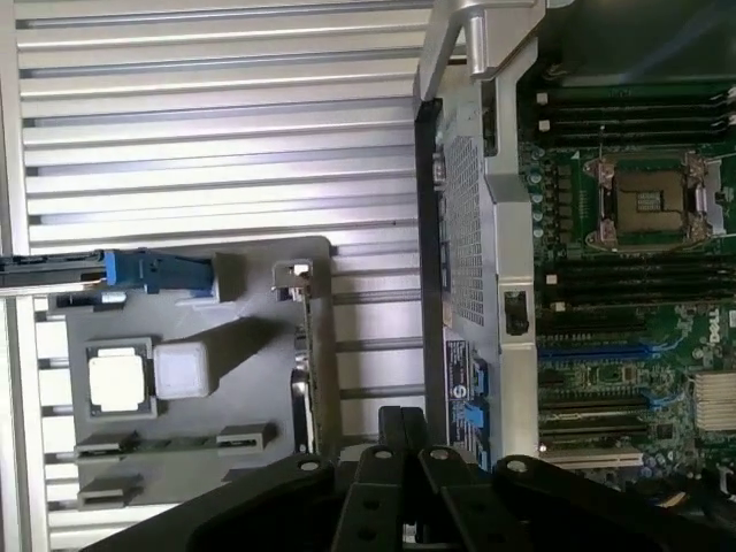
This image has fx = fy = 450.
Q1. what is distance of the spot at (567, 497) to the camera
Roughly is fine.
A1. Approximately 9 cm.

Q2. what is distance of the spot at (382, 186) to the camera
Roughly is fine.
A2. Approximately 37 cm.

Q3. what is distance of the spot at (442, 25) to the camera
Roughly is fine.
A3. Approximately 23 cm.

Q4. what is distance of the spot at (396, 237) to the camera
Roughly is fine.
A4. Approximately 37 cm.

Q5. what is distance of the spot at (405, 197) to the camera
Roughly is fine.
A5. Approximately 37 cm.

